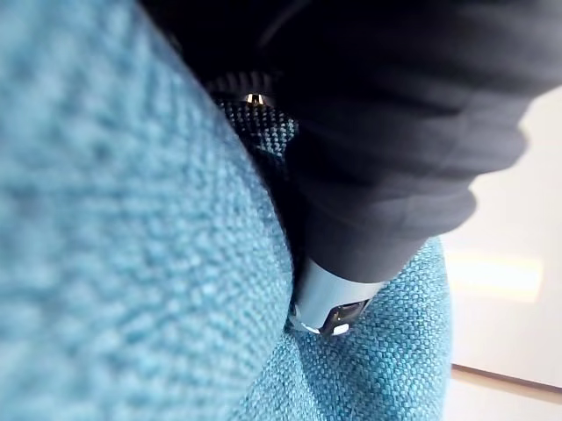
The blue weave at (106, 263) has a depth from the camera of 4.2 cm.
Seen from the camera, the point at (365, 297) lies at a depth of 8.0 cm.
The range offset of the point at (414, 311) beyond the point at (443, 130) is 4.4 cm.
As for the point at (367, 236) and the point at (367, 371), the farther away is the point at (367, 371).
The depth of the point at (335, 241) is 7.2 cm.
As far as I can tell, the point at (237, 90) is 8.6 cm from the camera.
Measured in 3D, the distance from the blue weave at (106, 263) to the point at (237, 90) is 6.7 cm.
